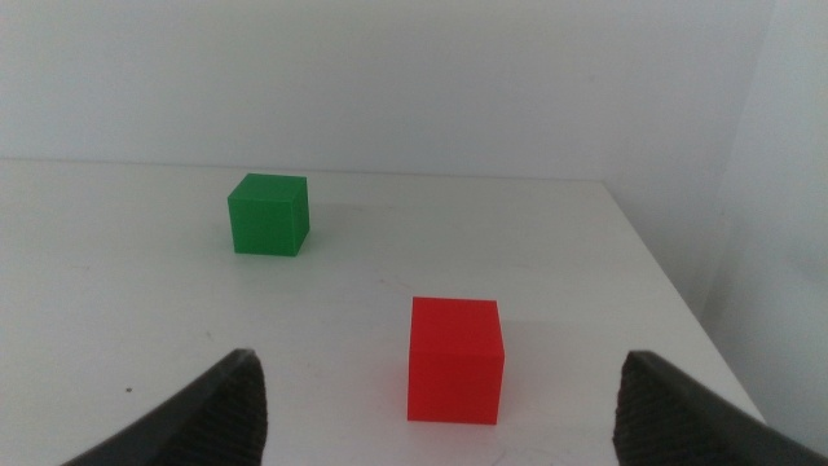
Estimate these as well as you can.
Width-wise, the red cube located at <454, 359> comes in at 1.9 inches.
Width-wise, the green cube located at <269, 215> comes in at 2.6 inches.
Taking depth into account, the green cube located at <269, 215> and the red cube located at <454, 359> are 8.9 inches apart.
